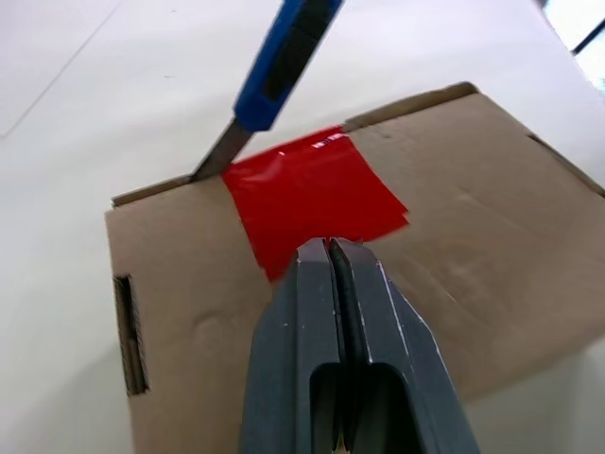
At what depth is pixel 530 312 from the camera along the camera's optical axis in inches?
3.76

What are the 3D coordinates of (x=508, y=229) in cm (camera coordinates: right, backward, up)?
(6.0, -10.7, -0.1)

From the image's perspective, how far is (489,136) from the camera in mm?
131

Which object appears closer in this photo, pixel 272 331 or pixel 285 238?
pixel 272 331

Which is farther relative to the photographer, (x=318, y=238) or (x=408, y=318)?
(x=318, y=238)

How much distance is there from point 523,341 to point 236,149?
0.103m

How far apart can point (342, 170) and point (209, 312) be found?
0.204ft

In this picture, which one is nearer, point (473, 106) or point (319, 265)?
point (319, 265)

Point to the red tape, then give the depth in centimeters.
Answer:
(304, 194), 11.9 centimeters

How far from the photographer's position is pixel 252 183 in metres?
0.124

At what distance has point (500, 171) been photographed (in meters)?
0.120

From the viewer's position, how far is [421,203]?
0.115m

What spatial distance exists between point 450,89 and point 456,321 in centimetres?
9.9

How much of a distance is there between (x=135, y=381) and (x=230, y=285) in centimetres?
3.2

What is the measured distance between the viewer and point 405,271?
0.334 feet

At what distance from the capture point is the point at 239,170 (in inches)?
5.07

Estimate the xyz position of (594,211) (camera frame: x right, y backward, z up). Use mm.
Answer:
(91, -113, 5)

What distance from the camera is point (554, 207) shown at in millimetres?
114
